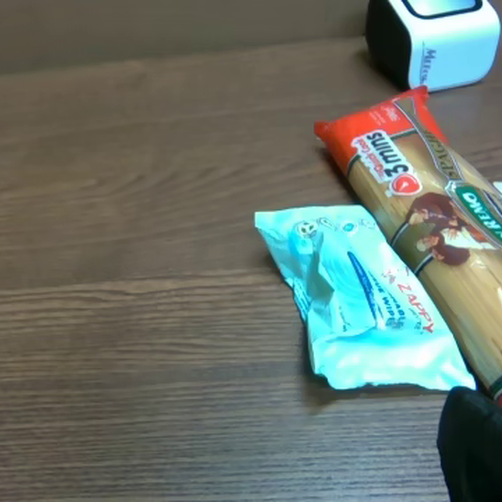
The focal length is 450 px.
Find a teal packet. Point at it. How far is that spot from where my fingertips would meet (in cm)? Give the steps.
Where the fingertips would meet: at (188, 413), depth ≈ 9.5 cm
Teal packet: at (381, 339), depth ≈ 23.4 cm
Ahead = object depth - fingertip depth = 23.4 - 9.5 = 13.9 cm
Right of the fingertips ≈ 9.9 cm
Down from the fingertips ≈ 1.1 cm
Distance = sqrt(ahead^2 + right^2 + down^2) = sqrt(13.9^2 + 9.9^2 + 1.1^2) = 17.1 cm
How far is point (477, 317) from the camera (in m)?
0.232
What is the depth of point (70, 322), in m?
0.290
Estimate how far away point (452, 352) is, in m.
0.230
